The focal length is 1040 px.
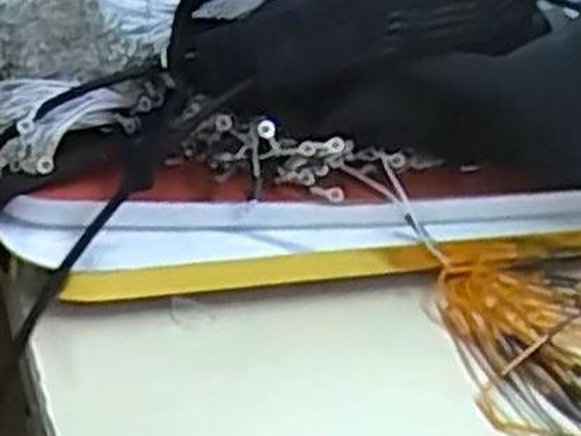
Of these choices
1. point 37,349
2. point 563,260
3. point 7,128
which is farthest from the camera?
point 563,260

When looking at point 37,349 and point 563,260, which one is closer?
point 37,349

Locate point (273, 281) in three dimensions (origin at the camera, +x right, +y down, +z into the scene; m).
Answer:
(-0.008, 0.031, 0.514)

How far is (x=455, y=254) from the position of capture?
21.62 inches

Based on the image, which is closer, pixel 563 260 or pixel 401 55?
pixel 401 55

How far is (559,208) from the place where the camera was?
572 millimetres

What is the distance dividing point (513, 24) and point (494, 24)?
22 millimetres

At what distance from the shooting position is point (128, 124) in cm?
53.1

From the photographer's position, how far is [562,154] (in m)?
0.606

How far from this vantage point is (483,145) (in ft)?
1.894

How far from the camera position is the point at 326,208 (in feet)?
1.741

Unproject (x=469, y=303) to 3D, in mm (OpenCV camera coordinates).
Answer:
(90, 43, 531)

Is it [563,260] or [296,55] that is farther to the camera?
[563,260]

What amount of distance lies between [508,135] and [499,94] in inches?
1.23

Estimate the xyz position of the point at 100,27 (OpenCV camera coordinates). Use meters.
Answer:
(-0.100, -0.100, 0.542)

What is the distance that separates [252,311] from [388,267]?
0.079 metres

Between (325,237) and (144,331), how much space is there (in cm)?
10.6

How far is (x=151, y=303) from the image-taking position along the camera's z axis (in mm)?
497

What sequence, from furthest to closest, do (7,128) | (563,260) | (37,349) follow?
(563,260), (7,128), (37,349)

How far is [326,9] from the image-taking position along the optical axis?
1.647ft

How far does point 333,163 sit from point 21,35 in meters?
0.180

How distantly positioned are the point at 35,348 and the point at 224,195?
0.415ft

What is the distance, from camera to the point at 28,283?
19.17 inches
